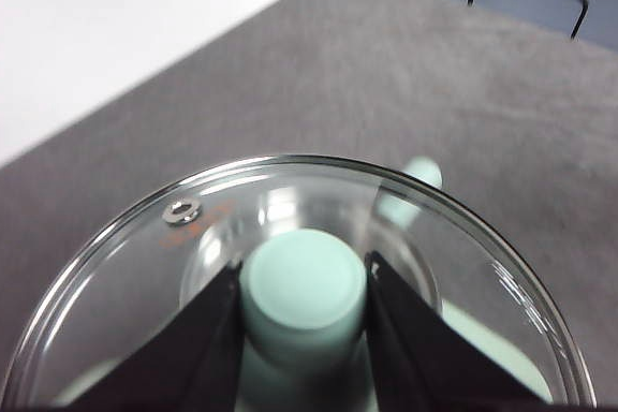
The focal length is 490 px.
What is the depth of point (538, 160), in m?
0.571
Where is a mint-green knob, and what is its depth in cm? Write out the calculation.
Pixel: (304, 278)
Edge pixels: (303, 229), (303, 376)
Size in pixels = 376 - 229 = 147 px
Actual size: about 3.2 cm
Distance = focal length * actual size / size in pixels = 490 * 3.2 / 147 = 10.7 cm
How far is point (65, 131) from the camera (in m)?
0.583
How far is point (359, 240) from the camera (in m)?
0.180
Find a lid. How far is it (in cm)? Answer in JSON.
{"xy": [159, 253], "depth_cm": 17.0}
